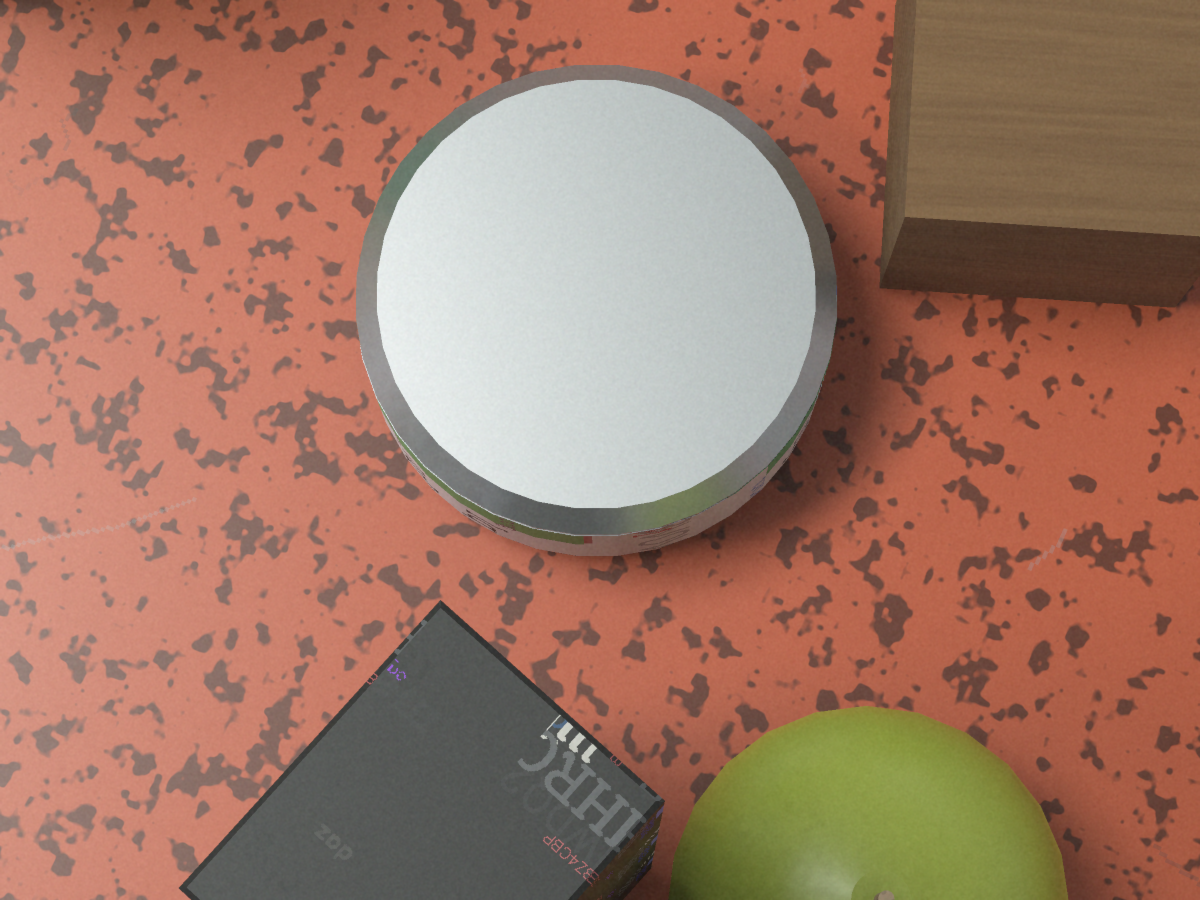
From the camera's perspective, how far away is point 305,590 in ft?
1.955

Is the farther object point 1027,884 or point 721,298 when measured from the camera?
point 721,298

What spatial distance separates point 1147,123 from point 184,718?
0.663 feet

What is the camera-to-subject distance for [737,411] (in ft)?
1.856

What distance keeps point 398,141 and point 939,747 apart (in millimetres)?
159

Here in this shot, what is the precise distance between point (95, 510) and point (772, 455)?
0.127 m

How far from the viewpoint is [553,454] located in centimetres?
56.4

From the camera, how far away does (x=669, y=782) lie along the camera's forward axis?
59.0cm

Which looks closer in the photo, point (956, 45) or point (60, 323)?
point (956, 45)

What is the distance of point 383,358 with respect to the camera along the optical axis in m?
0.568

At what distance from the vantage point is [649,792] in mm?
401

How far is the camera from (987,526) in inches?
23.51

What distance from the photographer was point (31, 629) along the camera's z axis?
595 millimetres

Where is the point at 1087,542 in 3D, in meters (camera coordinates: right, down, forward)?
(0.089, 0.017, 0.597)

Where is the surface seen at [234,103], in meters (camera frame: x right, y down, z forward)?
(-0.069, -0.065, 0.612)

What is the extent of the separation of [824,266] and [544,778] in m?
0.192

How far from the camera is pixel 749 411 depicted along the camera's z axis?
0.566 metres

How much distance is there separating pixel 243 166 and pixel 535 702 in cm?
23.1

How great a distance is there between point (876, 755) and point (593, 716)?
7.3 centimetres

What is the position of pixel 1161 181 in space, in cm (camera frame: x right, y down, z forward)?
(9.5, -4.6, 55.2)
